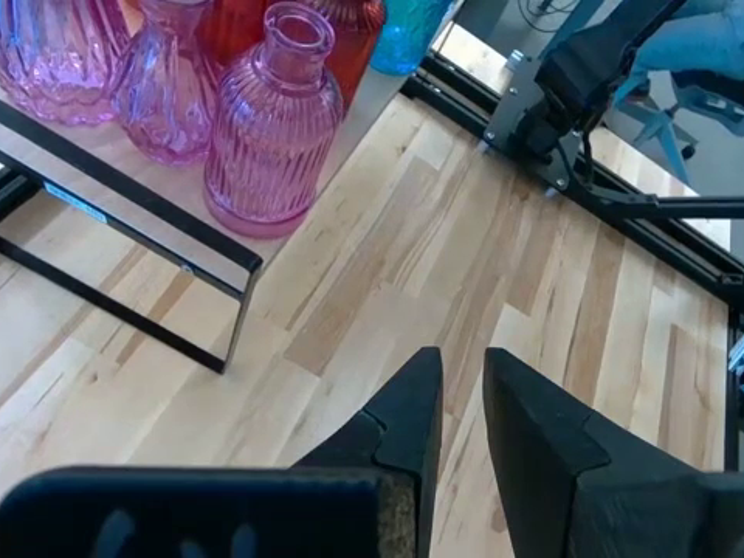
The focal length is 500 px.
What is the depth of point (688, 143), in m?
2.57
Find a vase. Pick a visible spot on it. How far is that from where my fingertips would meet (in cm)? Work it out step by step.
Where the fingertips would meet: at (469, 370), depth ≈ 11.0 cm
Vase: at (281, 110), depth ≈ 23.2 cm
Ahead = object depth - fingertip depth = 23.2 - 11.0 = 12.2 cm
Right of the fingertips ≈ -7.6 cm
Down from the fingertips ≈ -9.9 cm
Distance = √(ahead² + right² + down²) = √(12.2² + (-7.6)² + (-9.9)²) = 17.5 cm
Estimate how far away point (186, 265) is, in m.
0.28
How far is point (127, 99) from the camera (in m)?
0.26
